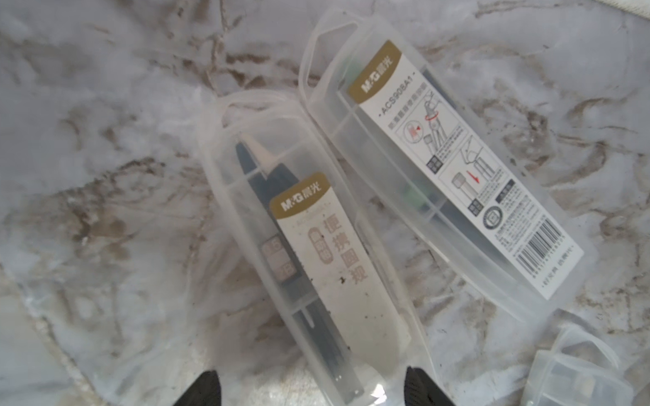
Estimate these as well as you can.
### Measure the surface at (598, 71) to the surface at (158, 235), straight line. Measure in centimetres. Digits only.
20.7

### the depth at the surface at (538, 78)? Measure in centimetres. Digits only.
13.5

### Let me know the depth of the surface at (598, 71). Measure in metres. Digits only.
0.140

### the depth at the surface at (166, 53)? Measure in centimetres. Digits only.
10.9

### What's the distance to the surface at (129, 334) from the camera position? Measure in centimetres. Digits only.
10.3

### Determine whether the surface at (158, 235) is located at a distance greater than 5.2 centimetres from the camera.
yes

